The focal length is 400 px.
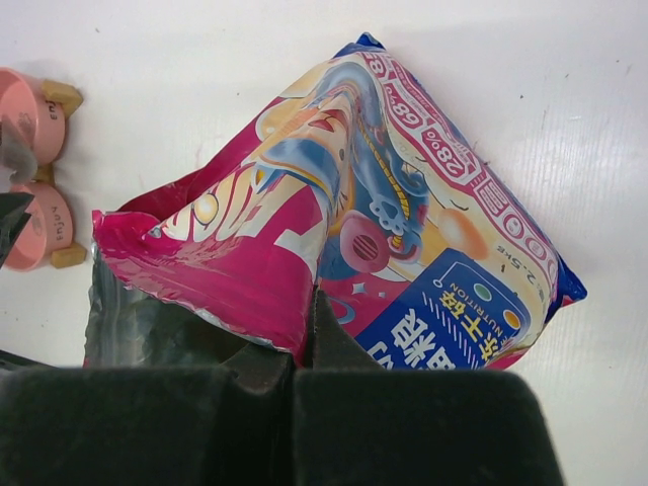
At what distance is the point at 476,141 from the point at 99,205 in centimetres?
49.6

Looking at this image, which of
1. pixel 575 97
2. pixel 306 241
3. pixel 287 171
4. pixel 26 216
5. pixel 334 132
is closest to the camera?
pixel 306 241

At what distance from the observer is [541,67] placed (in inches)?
14.14

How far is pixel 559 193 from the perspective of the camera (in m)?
0.37

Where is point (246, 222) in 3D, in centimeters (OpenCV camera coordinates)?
(-3.0, -0.9, 15.0)

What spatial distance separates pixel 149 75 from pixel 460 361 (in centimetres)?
50.1

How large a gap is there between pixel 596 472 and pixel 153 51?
0.68m

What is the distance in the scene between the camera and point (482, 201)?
288 millimetres

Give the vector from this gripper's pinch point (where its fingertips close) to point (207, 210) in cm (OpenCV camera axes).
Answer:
(-4.9, -3.6, 3.5)

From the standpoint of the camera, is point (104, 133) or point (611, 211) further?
point (104, 133)

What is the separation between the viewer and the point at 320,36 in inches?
16.58

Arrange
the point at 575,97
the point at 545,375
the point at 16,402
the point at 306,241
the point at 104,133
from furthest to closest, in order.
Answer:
the point at 104,133 > the point at 545,375 > the point at 575,97 > the point at 306,241 > the point at 16,402

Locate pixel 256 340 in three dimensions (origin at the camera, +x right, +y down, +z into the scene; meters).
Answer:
(-0.017, 0.023, 0.095)

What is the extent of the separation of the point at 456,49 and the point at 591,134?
14.7cm

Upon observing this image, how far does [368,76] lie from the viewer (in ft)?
0.96

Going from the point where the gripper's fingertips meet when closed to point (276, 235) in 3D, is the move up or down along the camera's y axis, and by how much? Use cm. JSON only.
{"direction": "up", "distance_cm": 2.3}

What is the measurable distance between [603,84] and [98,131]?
0.59 m

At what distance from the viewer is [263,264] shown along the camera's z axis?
0.420 ft

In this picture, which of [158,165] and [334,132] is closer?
[334,132]

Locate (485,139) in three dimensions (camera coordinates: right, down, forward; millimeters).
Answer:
(153, -102, 382)

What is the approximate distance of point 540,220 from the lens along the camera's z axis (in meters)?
0.38

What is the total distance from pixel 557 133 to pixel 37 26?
2.208 ft

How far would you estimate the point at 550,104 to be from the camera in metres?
0.36

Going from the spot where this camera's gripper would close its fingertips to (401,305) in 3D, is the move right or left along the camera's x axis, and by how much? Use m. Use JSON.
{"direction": "right", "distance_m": 0.042}

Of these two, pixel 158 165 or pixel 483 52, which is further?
pixel 158 165

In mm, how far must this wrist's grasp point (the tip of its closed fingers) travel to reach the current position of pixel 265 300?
34

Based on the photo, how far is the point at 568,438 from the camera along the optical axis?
1.296 ft
